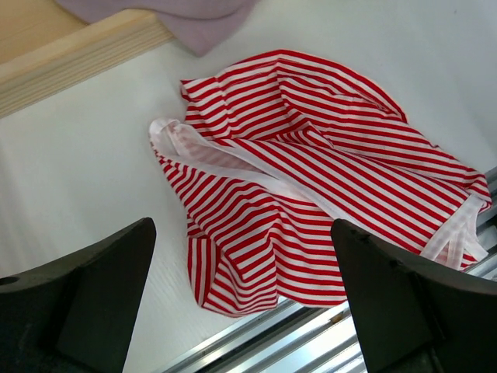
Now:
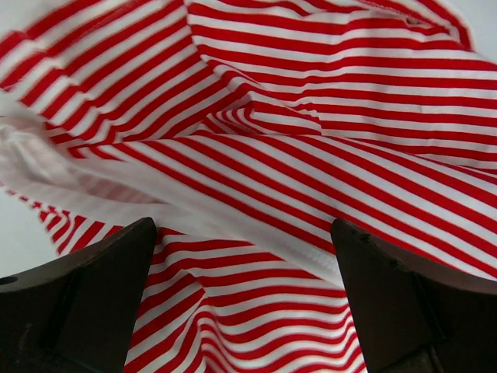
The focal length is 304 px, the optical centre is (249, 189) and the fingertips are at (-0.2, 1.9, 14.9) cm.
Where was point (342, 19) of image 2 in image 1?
[349, 99]
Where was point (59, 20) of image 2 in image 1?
[229, 76]
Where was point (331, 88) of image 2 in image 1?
[341, 130]
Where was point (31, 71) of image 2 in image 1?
[211, 95]
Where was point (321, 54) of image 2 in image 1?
[339, 113]
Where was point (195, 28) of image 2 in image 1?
[282, 91]
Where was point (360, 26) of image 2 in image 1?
[357, 104]
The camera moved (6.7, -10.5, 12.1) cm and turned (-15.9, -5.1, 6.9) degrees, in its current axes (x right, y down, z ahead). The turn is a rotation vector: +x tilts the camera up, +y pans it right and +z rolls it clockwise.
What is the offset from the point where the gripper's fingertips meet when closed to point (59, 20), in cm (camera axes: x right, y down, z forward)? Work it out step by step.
Same point in image 1: (229, 76)
Lens distortion: small
With the camera's turn undone = (229, 76) rotated by (15.9, 5.1, -6.9) degrees = (234, -31)
Parallax in x = 234 − 59 = 175 px
Pixels from centre = 234 − 249 = -15 px
Depth = (focal length × move right − pixels from centre × move ahead) ÷ parallax = (304 × 6.7 − (-15) × 12.1) ÷ 175 = (2036.8 − (-181.5)) ÷ 175 = 2218.3 ÷ 175 = 12.7 cm
Right of the camera ≈ -8.1 cm
Down from the camera ≈ -7.2 cm
From the fingertips = (right, down, depth) − fingertips = (-8.1, -7.2, 12.7) − (-0.2, 1.9, 14.9) = (-7.9, -9.1, -2.2) cm
Would the fingertips close on that exact spot? no
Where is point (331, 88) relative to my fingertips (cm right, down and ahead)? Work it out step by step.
Same point in image 1: (341, 130)
Lens distortion: small
With the camera's turn undone = (341, 130) rotated by (15.9, 5.1, -6.9) degrees = (369, 17)
Parallax in y = 17 − 88 = -71 px
Pixels from centre = 17 − 189 = -172 px
Depth = (focal length × move down − pixels from centre × move ahead) ÷ parallax = (304 × (-10.5) − (-172) × 12.1) ÷ (-71) = (-3192 − (-2081.2)) ÷ (-71) = -1110.8 ÷ (-71) = 15.6 cm
Right of the camera = (x − centre x) × depth ÷ focal length = (331 − 249) × 15.6 ÷ 304 = 4.2 cm
Down from the camera = (y − centre y) × depth ÷ focal length = (88 − 189) × 15.6 ÷ 304 = -5.2 cm
From the fingertips = (right, down, depth) − fingertips = (4.2, -5.2, 15.6) − (-0.2, 1.9, 14.9) = (4.4, -7.1, 0.7) cm
Would the fingertips close on that exact spot? no
